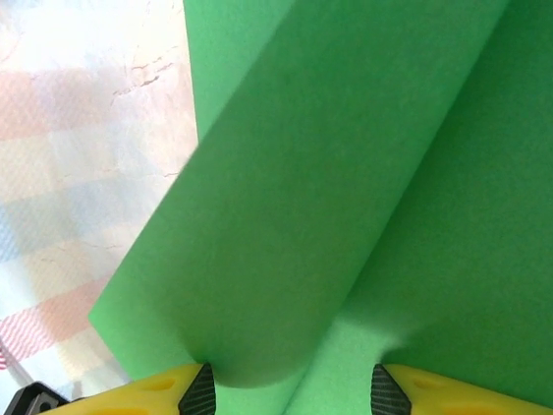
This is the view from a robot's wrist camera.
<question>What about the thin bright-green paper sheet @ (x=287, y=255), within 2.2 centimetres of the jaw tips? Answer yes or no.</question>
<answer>no</answer>
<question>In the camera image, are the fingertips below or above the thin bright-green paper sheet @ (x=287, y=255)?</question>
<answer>below</answer>
